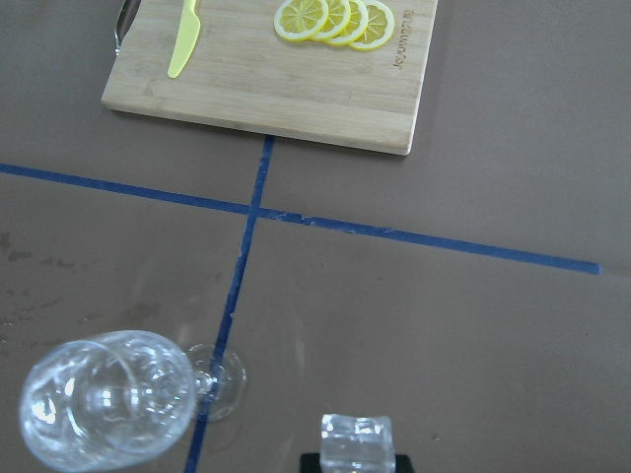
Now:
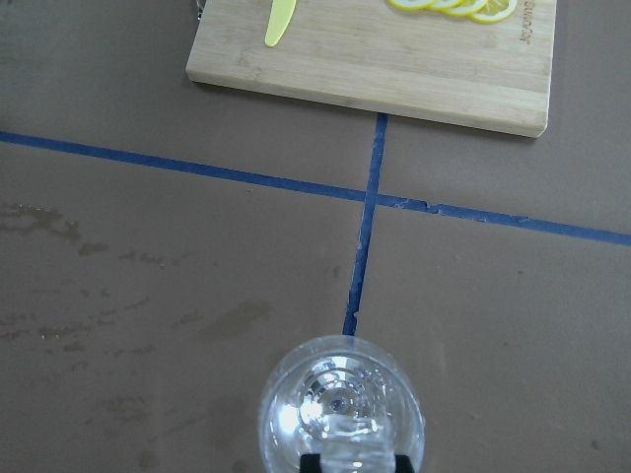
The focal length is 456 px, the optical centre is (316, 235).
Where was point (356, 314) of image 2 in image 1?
[232, 315]
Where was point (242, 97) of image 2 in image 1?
[150, 122]
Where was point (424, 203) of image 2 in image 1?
[299, 216]
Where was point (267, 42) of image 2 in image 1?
[170, 74]
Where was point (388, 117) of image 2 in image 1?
[275, 138]
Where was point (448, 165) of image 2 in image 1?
[324, 181]
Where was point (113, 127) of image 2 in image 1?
[43, 151]
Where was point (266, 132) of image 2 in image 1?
[168, 153]
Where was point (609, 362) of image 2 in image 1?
[454, 361]
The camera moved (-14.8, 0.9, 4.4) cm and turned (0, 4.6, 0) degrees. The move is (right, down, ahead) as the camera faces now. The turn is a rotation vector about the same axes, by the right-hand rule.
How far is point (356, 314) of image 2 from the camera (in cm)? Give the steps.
In image 1: (232, 315)
Lens distortion: small
Without the rotation = (232, 315) rotated by (0, -4.6, 0) degrees = (193, 316)
Disparity in x = 193 - 356 = -163 px
Pixels from centre = 193 - 316 = -123 px
Depth = (focal length × move right - pixels from centre × move ahead) / disparity = (456 × (-14.8) - (-123) × 4.4) / (-163) = (-6748.8 - (-541.2)) / (-163) = -6207.6 / (-163) = 38.1 cm
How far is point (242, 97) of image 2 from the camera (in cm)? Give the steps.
In image 1: (150, 122)
Lens distortion: small
Without the rotation = (150, 122) rotated by (0, -4.6, 0) degrees = (107, 118)
Disparity in x = 107 - 242 = -135 px
Pixels from centre = 107 - 316 = -209 px
Depth = (focal length × move right - pixels from centre × move ahead) / disparity = (456 × (-14.8) - (-209) × 4.4) / (-135) = (-6748.8 - (-919.6)) / (-135) = -5829.2 / (-135) = 43.2 cm
